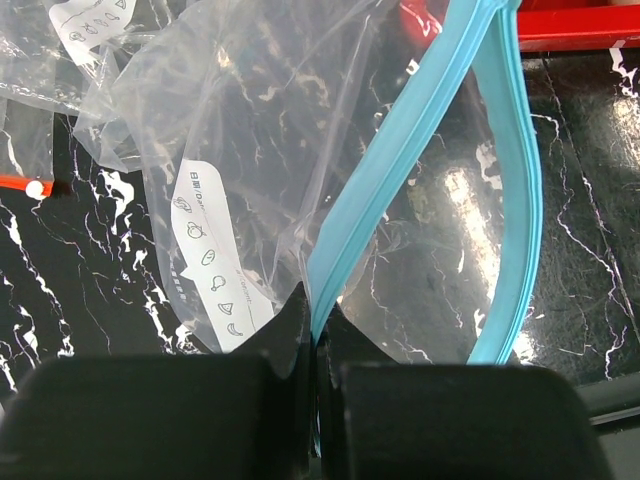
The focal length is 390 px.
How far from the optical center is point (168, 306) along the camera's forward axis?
356 mm

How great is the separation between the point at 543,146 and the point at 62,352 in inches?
18.44

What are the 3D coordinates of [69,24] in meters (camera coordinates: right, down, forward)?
(-0.184, -0.160, 0.281)

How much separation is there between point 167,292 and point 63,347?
13.6cm

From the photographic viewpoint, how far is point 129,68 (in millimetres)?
292

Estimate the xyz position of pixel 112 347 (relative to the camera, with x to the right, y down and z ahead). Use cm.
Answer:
(-20.2, 10.0, 37.4)

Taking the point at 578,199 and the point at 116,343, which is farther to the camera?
the point at 116,343

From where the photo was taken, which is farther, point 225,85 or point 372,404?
point 225,85

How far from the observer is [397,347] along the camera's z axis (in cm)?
32.1

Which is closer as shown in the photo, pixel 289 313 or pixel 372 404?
pixel 372 404

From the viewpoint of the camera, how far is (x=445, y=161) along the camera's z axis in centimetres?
29.3

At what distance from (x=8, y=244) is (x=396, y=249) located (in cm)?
37.3

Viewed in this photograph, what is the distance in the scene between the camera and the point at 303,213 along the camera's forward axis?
0.981ft

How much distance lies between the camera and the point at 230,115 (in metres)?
0.300

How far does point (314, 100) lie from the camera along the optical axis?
0.949ft

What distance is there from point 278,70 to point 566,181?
226mm

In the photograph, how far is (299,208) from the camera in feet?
0.984

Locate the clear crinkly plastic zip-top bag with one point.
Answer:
[230, 120]
